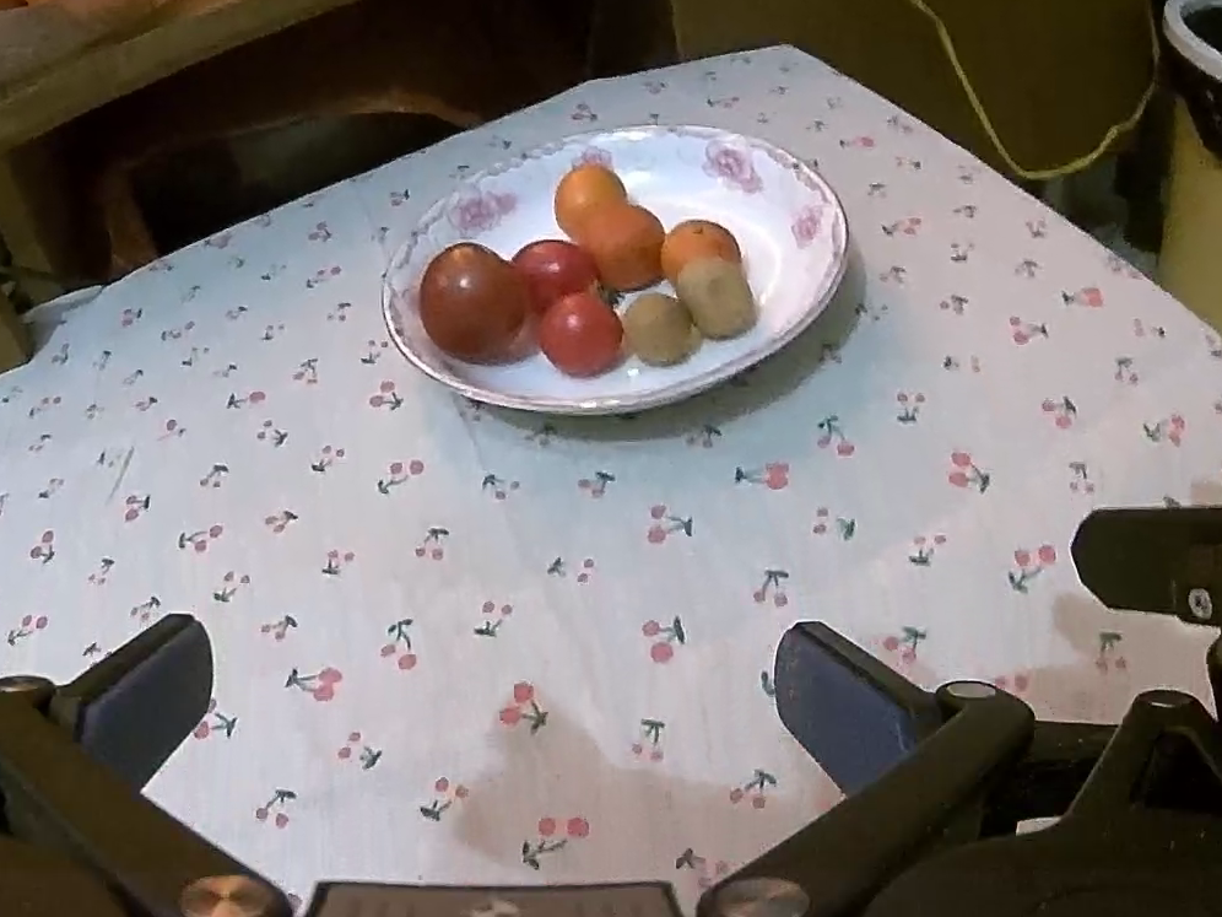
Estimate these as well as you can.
- For a person standing opposite the camera and facing it, which side of the small orange @ [692, 237] is the dark red tomato @ [474, 309] on from their point of view, left or right?
Options: left | right
- right
- Which direction, as seen by the camera, would carry the dark red tomato @ [474, 309] toward the small orange @ [692, 237] rather than away from it: left or right?
Options: right | left
- right
